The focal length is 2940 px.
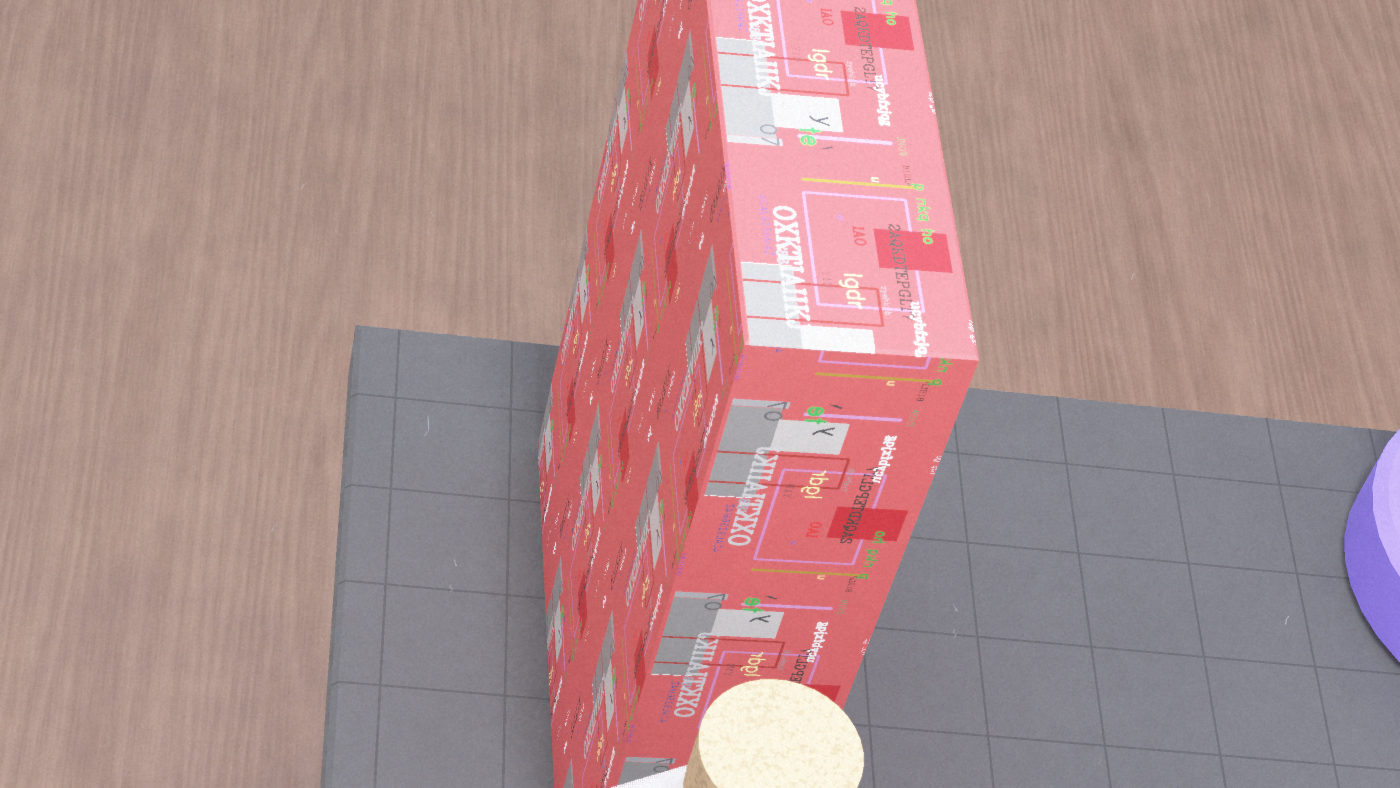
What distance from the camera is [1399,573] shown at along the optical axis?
37.56 inches

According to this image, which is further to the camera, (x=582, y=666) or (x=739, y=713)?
(x=582, y=666)

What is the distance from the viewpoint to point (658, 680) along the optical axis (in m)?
0.738

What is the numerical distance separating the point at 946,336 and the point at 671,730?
156mm

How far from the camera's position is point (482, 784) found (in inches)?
34.45

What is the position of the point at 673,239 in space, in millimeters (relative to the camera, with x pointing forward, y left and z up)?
(736, 7, 39)

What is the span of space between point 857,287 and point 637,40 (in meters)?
0.179

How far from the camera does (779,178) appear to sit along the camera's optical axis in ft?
2.216

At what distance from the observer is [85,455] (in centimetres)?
208.6

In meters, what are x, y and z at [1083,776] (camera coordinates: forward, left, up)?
(0.917, -0.120, -0.119)

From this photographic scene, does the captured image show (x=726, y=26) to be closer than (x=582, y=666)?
Yes

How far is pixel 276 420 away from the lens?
2.138 meters

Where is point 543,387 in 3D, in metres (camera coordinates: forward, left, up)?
(0.979, 0.052, 0.002)

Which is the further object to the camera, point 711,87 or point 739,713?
point 711,87

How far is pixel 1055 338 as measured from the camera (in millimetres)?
2336

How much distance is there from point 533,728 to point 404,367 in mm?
146

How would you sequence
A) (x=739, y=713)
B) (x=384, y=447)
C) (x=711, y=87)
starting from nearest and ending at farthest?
(x=739, y=713) → (x=711, y=87) → (x=384, y=447)

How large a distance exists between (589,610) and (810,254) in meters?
0.202

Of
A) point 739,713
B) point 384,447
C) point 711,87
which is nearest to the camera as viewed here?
point 739,713

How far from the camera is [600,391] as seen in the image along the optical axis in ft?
2.747

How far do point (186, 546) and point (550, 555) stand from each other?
3.864ft

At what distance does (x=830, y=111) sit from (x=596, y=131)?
1.709 meters

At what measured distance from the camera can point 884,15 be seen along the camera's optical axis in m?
0.719
